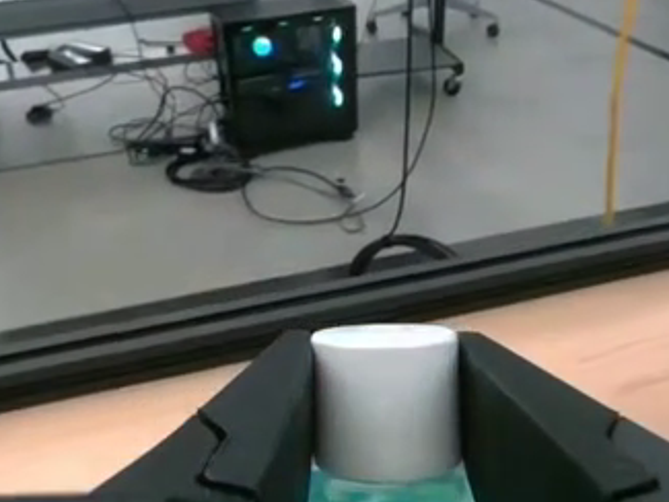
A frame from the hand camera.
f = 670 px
Guess how far the surface at (486, 200) is from the lens.
Answer: 2.08 m
Guess how far the surface at (665, 161) is from the lens.
Answer: 2.24 m
Guess how far the surface at (221, 217) is from the lens.
Answer: 2.05 m
Guess how far the surface at (653, 9) is from the lens.
Answer: 3.64 m
Guess how far the surface at (647, 151) is from the lens.
Answer: 2.30 m
Guess how far the surface at (342, 217) is from the lens.
Answer: 2.02 m
Give an estimate of the distance between the surface at (221, 217) and the surface at (665, 161).
Answer: 1.48 m
